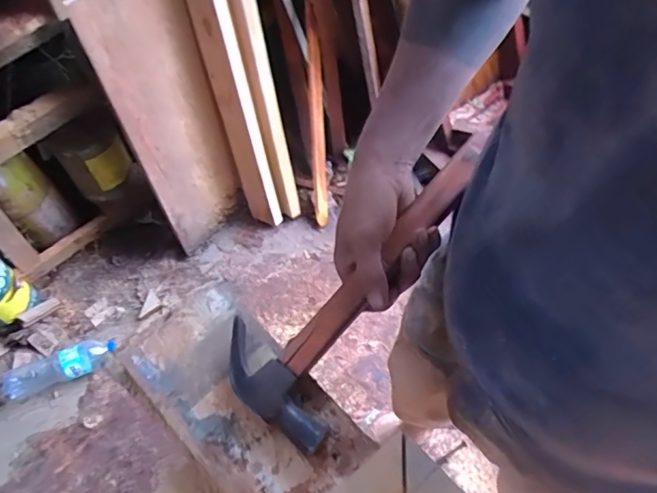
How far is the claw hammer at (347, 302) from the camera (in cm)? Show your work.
Opposite edges: (488, 128), (306, 455)
True size across the view ≈ 32.1 cm
Apparent size = √((488 − 306)² + (455 − 128)²) = 374 px
Focal length ≈ 490 px
Distance = focal length × true size ÷ apparent size = 490 × 32.1 ÷ 374 = 42.1 cm
